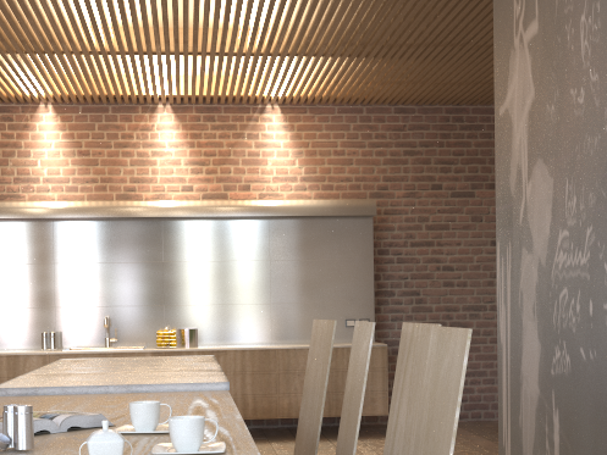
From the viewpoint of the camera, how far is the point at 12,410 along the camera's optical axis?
2761mm

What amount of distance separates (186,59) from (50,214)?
2138mm

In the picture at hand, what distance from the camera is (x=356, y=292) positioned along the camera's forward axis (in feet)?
34.3

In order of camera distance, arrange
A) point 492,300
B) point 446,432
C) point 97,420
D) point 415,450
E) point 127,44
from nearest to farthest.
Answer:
point 446,432 → point 415,450 → point 97,420 → point 127,44 → point 492,300

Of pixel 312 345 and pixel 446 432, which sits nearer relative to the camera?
pixel 446 432

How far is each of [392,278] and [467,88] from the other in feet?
6.68

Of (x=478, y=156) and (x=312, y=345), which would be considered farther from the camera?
(x=478, y=156)

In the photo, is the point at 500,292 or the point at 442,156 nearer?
the point at 500,292

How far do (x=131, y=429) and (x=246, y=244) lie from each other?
7.23 meters

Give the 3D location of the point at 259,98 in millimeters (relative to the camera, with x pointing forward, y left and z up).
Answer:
(10599, 424, 1239)

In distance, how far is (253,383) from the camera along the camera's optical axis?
963cm

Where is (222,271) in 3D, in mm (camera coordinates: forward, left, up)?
(10321, 774, -430)

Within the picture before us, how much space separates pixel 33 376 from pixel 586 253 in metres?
2.72

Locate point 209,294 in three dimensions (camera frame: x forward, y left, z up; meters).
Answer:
(10.29, 0.90, -0.65)

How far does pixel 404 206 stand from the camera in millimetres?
10997

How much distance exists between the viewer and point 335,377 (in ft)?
31.9

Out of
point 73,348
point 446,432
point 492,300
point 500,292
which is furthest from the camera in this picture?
point 492,300

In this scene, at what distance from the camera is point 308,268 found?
34.2 feet

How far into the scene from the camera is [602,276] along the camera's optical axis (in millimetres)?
4126

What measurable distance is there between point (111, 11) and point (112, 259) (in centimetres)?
329

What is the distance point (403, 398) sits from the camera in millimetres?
3037

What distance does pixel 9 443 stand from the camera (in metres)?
2.71

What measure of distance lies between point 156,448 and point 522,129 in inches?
119
